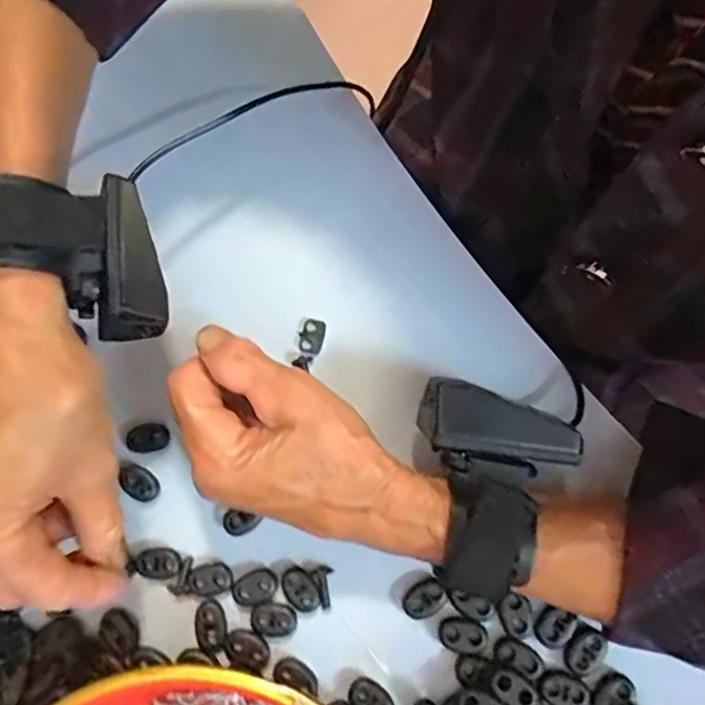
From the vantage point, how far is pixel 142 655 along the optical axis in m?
0.286

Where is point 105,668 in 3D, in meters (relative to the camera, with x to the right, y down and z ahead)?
(-0.116, 0.149, 0.282)

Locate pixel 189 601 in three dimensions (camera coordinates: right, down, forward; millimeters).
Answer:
(-79, 120, 292)

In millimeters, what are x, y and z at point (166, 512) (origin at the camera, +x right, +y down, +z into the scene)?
(-94, 80, 301)

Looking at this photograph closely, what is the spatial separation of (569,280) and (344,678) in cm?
22.0

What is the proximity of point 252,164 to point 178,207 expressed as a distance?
47 mm

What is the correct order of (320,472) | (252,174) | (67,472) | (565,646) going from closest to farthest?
(67,472) < (320,472) < (565,646) < (252,174)

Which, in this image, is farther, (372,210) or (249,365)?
(372,210)

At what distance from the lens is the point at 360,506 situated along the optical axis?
0.248 metres

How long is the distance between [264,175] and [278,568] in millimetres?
210

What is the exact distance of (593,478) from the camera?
307 millimetres

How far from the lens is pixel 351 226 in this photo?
362 millimetres

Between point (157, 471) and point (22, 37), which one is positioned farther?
point (157, 471)

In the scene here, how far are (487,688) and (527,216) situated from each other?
0.785 ft

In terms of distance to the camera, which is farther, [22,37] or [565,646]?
[565,646]

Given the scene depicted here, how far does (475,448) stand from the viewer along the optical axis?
272mm

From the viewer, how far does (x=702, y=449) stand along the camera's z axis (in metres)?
0.272

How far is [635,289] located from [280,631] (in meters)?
0.231

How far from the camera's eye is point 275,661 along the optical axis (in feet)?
0.937

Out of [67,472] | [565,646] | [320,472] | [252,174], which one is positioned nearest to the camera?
[67,472]

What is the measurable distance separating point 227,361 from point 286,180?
0.140 meters

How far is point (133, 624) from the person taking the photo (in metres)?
0.290

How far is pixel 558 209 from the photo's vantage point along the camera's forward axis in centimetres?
34.1
